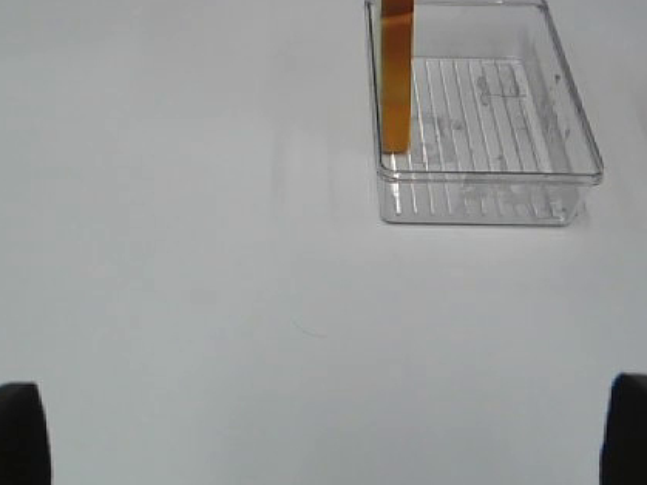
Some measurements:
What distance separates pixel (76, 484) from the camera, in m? roughly 0.363 m
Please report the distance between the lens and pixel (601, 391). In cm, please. roughly 40.7 cm
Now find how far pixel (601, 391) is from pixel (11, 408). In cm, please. roughly 35.9 cm
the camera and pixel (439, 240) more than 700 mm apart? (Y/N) N
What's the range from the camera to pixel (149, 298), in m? roughly 0.434 m
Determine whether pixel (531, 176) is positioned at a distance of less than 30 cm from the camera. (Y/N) N
